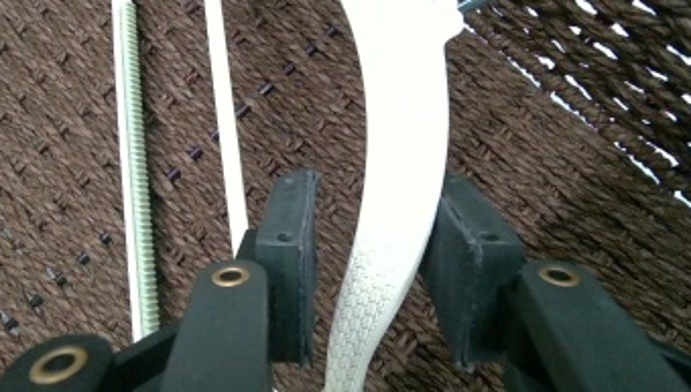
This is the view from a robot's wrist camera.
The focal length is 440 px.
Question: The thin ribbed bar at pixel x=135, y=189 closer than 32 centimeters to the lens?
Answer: yes

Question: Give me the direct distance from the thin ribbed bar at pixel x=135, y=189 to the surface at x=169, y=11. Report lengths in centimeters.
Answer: About 7.9 centimeters, straight-line.

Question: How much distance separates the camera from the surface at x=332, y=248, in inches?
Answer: Looks like 6.4 inches.

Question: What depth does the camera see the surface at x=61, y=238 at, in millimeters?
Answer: Close to 169 millimeters.

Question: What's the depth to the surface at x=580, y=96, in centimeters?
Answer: Its depth is about 16.1 centimeters.

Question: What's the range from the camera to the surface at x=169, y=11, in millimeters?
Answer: 183 millimeters or so.

